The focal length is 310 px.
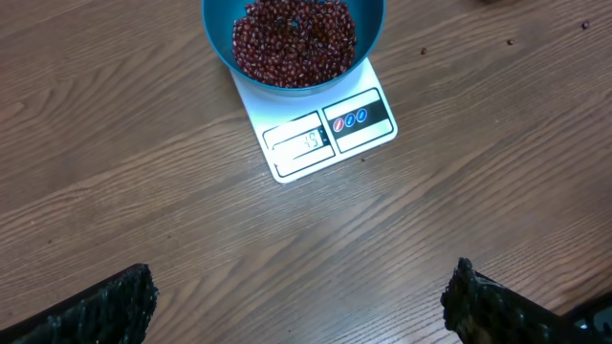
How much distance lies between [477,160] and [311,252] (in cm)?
22.5

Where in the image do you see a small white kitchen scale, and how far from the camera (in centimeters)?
(256, 110), 35.1 centimeters

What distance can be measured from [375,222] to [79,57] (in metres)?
0.415

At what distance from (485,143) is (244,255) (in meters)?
0.313

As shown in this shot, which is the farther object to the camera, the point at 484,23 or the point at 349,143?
the point at 484,23

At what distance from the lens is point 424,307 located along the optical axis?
1.139ft

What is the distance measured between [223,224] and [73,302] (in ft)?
0.969

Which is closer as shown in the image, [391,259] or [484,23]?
[391,259]

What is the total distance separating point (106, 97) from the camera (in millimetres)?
377

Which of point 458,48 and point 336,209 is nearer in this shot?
point 336,209

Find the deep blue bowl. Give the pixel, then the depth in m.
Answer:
(371,38), 0.294 m

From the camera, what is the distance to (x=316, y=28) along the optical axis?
0.333 metres

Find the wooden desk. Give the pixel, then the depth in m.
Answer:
[143, 191], 0.362 m

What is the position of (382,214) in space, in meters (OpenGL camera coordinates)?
(0.087, -0.048, -0.360)

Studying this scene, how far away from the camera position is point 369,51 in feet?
0.905

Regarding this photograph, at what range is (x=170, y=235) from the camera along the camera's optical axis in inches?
14.02

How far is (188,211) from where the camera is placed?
0.359m

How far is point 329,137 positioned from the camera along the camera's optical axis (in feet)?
1.159

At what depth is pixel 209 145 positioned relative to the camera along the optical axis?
0.369 m

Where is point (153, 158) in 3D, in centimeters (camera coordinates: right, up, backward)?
(-18.2, 1.8, -36.7)
